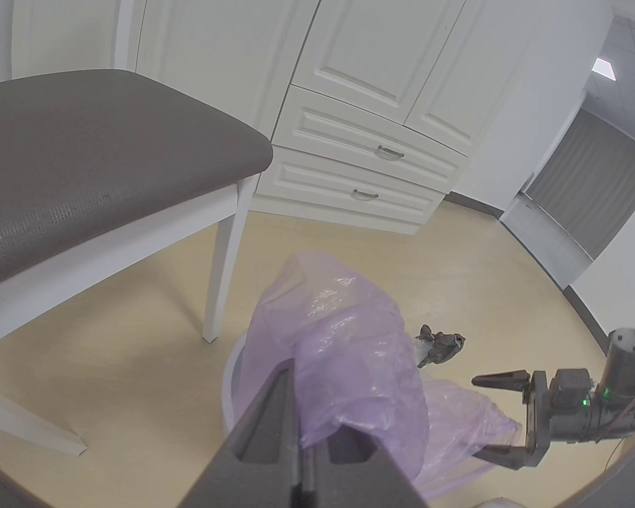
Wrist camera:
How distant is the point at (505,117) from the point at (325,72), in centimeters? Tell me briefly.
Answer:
~164.6 cm
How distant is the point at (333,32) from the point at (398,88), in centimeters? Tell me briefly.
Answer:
~26.3 cm
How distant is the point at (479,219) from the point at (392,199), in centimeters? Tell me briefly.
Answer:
~144.0 cm
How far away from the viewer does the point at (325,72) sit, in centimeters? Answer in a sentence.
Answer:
It's 59.0 cm away.
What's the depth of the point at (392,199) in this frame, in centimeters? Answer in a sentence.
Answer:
It's about 99.7 cm away.
